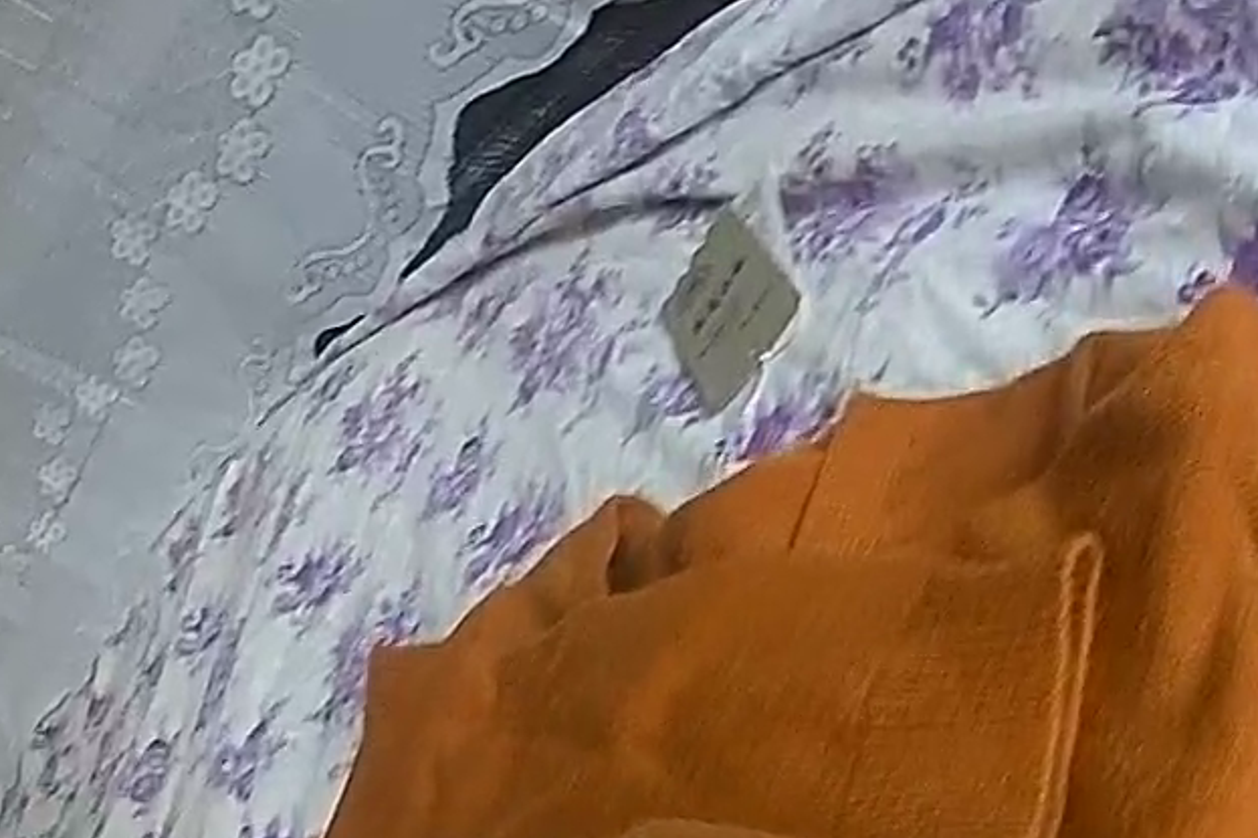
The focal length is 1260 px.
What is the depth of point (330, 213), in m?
0.81
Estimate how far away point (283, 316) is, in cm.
88.4
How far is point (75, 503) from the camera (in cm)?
103.1
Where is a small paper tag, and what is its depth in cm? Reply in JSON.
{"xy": [729, 307], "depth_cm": 40.7}
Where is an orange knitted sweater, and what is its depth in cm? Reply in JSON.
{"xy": [944, 717], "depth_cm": 20.9}
